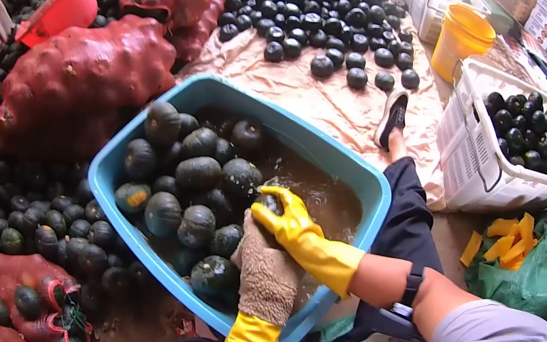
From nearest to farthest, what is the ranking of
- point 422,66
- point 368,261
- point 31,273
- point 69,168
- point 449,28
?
point 368,261 → point 31,273 → point 69,168 → point 449,28 → point 422,66

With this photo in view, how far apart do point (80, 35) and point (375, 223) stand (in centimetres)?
113.4

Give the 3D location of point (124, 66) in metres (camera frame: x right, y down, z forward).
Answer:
(-0.528, -0.362, 0.802)

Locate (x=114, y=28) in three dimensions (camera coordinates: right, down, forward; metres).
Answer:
(-0.636, -0.559, 0.837)

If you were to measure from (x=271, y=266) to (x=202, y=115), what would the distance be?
496mm

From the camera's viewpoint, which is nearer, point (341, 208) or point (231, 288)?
point (231, 288)

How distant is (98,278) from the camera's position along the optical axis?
1.888 ft

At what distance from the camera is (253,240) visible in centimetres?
41.5

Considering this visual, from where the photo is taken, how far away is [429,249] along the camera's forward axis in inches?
21.11

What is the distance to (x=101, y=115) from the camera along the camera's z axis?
0.828 m

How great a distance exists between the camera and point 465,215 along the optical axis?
0.855m

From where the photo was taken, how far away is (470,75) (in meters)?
0.678

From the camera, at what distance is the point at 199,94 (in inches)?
27.88

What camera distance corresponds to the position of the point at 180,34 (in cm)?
101.9

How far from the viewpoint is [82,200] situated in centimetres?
85.7

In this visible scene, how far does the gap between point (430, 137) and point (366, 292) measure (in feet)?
2.778

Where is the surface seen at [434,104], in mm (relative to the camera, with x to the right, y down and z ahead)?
(730, -265, 1030)

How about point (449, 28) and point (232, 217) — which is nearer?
point (232, 217)

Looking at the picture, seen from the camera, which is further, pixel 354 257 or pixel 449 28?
pixel 449 28

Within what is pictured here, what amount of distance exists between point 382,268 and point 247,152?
444 millimetres

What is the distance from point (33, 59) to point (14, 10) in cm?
170.4

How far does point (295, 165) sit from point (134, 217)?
16.03 inches

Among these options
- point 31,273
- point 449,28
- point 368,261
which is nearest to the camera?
point 368,261
